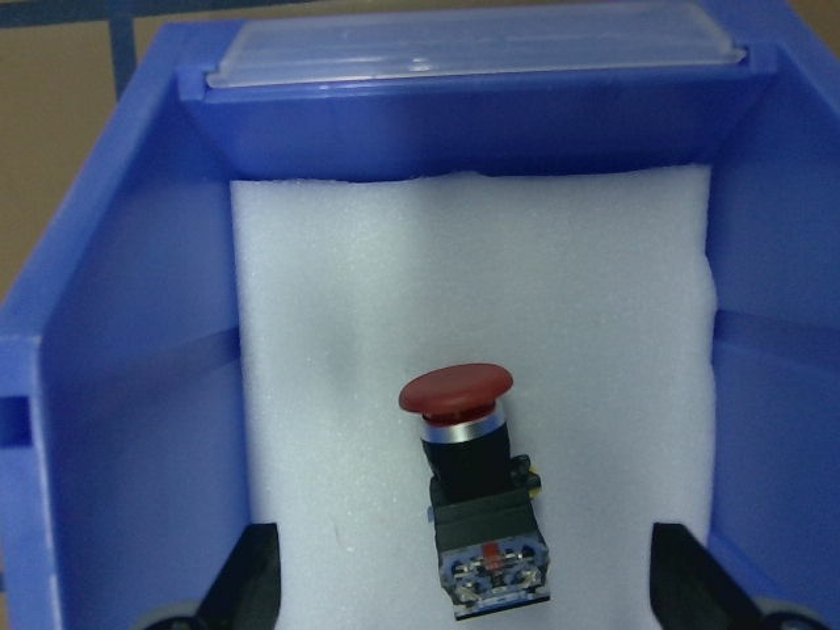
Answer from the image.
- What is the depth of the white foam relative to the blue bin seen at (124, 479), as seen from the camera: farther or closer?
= farther
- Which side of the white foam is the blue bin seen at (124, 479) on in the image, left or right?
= left
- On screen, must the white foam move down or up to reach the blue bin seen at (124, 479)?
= down
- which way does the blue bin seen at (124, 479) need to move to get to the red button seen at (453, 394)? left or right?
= right
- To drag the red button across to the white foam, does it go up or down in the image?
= up
